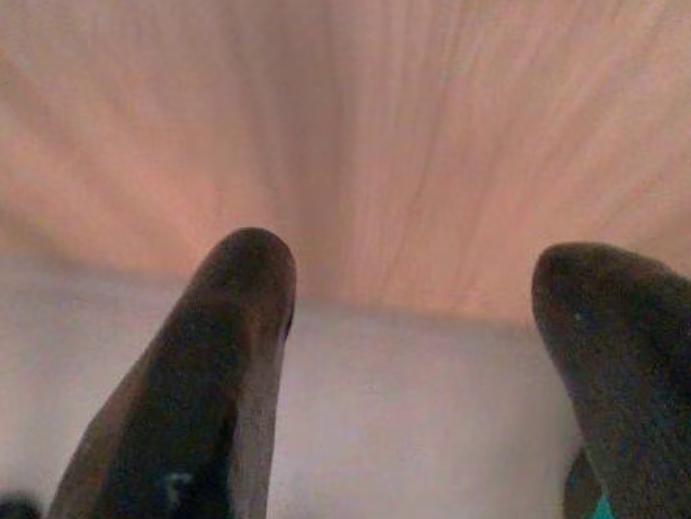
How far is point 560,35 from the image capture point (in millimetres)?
222

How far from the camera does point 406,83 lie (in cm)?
26.6

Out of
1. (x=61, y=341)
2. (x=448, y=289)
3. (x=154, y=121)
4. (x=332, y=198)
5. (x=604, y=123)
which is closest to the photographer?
(x=604, y=123)

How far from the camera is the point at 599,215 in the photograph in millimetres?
363

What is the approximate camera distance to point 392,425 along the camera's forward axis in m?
0.659

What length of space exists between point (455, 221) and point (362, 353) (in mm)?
307

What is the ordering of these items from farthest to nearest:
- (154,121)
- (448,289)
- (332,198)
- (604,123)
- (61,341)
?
(61,341), (448,289), (332,198), (154,121), (604,123)

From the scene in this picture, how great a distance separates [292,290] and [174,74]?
0.216 meters

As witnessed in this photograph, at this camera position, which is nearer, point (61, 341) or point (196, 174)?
point (196, 174)

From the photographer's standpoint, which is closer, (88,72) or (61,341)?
(88,72)

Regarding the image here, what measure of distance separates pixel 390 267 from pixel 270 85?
252 millimetres

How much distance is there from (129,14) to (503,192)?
0.212 metres

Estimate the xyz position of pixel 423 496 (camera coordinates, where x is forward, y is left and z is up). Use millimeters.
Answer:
(642, -80, -242)

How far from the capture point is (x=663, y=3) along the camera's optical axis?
20.2 cm

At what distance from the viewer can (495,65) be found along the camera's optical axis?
24.4 cm

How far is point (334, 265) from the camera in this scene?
21.06 inches

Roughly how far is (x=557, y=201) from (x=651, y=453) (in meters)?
0.300

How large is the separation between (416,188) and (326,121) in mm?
79

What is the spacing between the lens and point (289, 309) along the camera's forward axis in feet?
0.306

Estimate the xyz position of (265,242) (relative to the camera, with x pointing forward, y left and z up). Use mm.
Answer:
(96, 12, 3)

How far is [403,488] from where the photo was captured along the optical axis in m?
0.644

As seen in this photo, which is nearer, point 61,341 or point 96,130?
point 96,130

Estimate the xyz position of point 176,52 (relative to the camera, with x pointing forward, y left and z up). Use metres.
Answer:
(0.265, 0.073, 0.089)
